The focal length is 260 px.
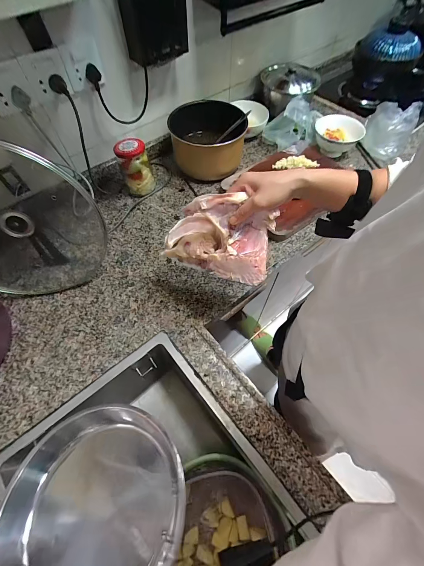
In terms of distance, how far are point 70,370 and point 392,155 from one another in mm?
1143

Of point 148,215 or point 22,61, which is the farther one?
point 148,215

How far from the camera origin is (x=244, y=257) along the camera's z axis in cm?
42.9

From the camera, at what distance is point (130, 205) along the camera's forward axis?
792 millimetres

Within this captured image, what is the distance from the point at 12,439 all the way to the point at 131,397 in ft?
0.852

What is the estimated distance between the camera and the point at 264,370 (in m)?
1.325

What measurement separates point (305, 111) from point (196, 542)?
114.4 centimetres

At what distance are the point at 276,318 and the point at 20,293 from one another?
1.130 meters

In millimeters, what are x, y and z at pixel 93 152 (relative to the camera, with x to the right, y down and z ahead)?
(-361, -398, 788)

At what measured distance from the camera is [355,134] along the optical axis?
901 millimetres

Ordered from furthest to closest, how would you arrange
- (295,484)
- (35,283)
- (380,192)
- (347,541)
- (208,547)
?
(35,283) > (208,547) > (295,484) > (380,192) > (347,541)

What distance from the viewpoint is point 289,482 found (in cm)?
45.0

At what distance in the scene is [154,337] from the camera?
0.577 m

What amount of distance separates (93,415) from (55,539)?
16.2 centimetres

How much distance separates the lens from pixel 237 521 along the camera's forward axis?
21.44 inches

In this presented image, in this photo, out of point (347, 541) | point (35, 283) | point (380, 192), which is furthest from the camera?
point (35, 283)

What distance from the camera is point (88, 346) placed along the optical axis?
570 millimetres

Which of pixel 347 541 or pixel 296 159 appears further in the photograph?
pixel 296 159

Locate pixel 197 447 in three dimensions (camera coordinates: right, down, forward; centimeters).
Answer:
(-3.8, 43.0, 67.5)

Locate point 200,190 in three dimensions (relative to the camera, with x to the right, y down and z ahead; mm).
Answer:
(-35, -296, 826)

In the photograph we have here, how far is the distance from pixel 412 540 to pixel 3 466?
61.7 centimetres

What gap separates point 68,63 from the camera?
592 mm

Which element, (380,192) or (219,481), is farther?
(219,481)
